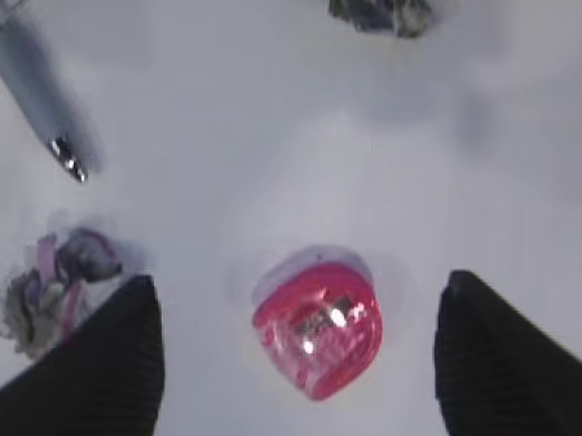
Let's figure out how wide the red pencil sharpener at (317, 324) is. 4.1 cm
